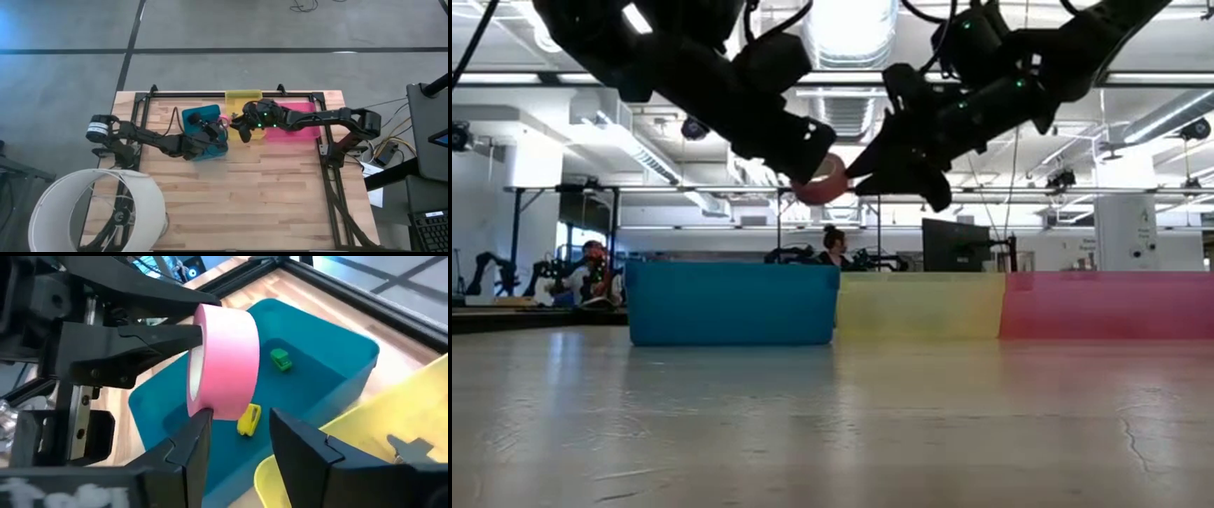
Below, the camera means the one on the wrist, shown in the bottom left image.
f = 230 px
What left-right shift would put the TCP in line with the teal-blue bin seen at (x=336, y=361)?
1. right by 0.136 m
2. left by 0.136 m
1
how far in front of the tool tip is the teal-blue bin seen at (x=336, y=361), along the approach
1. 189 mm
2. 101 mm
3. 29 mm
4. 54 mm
1
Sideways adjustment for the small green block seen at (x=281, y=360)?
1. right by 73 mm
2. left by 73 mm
1
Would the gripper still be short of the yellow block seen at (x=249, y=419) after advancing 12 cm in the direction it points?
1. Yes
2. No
1
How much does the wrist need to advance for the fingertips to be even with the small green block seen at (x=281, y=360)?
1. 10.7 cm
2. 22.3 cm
2
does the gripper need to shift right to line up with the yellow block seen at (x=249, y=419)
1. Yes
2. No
1
